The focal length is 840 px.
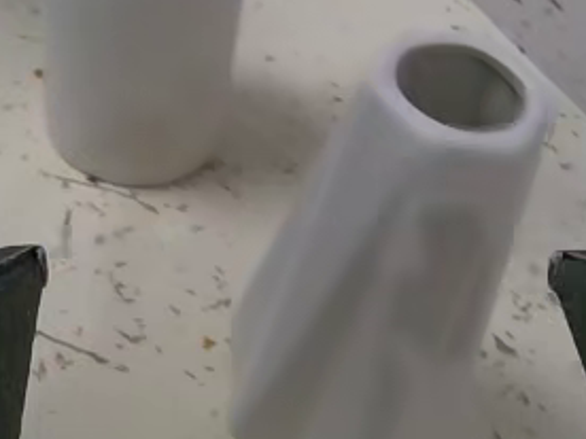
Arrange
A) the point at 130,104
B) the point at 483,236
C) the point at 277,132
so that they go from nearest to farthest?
the point at 483,236
the point at 130,104
the point at 277,132

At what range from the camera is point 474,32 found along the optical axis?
0.452 m

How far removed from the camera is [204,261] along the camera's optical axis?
319 millimetres

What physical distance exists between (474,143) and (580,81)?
29.7 centimetres

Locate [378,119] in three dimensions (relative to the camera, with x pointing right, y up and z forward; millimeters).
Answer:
(18, 21, 179)

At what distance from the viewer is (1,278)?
0.287 ft

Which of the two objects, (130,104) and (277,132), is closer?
(130,104)

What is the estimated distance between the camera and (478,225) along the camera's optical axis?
183 millimetres

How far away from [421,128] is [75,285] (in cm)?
17.1

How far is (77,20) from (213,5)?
0.154ft

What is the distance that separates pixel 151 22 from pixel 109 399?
0.126 m

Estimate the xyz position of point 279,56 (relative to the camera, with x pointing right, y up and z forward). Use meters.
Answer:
(-0.007, 0.080, 0.408)

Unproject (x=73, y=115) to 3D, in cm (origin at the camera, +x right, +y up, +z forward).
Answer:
(-8.4, 4.0, 31.6)

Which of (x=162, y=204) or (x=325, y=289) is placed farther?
(x=162, y=204)

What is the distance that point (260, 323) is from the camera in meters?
0.243

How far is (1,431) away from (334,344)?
0.137m

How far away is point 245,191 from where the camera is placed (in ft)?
1.136

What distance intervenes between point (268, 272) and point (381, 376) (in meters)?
0.045

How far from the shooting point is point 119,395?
0.911ft

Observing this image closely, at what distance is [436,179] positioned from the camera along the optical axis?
0.176m

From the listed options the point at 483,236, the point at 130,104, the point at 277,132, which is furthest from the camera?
the point at 277,132

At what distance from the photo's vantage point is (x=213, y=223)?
0.333 meters

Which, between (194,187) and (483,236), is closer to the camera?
(483,236)
